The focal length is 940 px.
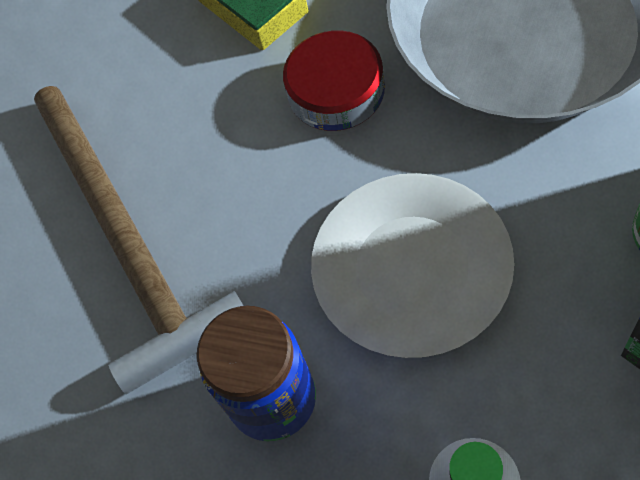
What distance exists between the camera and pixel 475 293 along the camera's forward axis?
713 millimetres

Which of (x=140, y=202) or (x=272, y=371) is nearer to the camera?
(x=272, y=371)

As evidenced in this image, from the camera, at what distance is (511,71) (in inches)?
31.59

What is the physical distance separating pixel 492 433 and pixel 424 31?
361mm

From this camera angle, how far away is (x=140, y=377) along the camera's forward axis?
70.6 centimetres

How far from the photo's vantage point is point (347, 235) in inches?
29.41

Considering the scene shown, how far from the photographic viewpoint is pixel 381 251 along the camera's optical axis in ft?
2.44

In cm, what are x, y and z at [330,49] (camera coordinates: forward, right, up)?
(79.8, 0.9, 16.2)

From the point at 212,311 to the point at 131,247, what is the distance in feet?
0.30

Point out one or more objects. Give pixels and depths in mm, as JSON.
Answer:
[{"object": "jar", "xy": [256, 373], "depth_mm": 598}, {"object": "plate", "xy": [412, 265], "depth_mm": 735}]

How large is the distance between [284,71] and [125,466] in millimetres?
346

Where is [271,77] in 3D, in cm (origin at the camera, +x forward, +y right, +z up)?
(83.6, -4.3, 14.4)

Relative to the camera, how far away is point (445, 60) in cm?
81.6

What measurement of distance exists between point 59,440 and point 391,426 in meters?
0.25

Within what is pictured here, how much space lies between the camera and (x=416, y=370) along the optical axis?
0.70 meters

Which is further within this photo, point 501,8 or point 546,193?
point 501,8

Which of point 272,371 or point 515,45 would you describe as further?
point 515,45

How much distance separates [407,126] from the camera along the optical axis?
796 mm
